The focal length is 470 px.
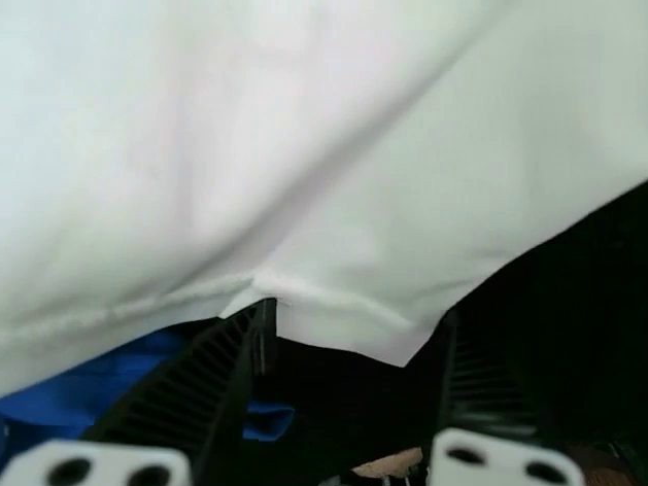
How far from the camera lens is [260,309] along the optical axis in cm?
14.4

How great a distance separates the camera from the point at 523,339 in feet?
0.54

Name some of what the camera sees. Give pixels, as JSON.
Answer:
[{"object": "white cloth", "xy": [305, 132]}]

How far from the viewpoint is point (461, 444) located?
8.9cm

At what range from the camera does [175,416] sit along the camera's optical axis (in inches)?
3.89

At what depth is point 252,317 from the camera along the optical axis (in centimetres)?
13.9

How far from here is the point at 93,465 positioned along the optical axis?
0.08 meters

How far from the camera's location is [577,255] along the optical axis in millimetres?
144

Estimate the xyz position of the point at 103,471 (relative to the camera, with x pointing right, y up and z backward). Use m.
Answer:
(-0.038, -0.039, -0.080)

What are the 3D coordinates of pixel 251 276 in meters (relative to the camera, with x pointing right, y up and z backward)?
(-0.024, -0.011, -0.158)

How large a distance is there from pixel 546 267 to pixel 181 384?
11.1 cm

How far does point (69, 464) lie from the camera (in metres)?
0.08

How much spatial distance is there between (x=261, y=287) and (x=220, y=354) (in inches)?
1.64
